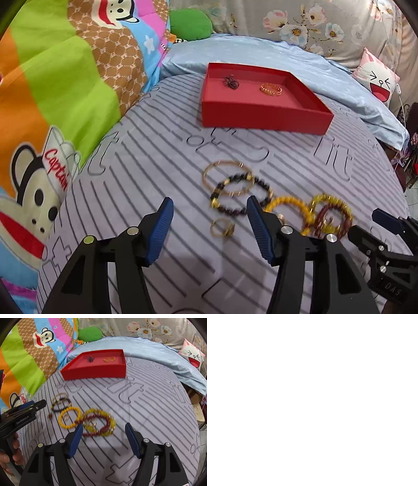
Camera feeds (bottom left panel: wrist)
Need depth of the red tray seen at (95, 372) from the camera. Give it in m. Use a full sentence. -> In this image, the depth of the red tray seen at (95, 372) is roughly 0.246 m.
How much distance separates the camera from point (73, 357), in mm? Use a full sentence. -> Point (73, 357) is at a depth of 472 mm.
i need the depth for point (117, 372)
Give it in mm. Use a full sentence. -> In this image, the depth of point (117, 372) is roughly 236 mm.
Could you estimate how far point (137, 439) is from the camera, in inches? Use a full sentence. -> Point (137, 439) has a depth from the camera of 3.0 in.
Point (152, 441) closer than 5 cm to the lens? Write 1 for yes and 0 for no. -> 0
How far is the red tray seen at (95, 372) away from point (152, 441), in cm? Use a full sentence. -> The segment joining the red tray seen at (95, 372) and point (152, 441) has a length of 24.8 cm.
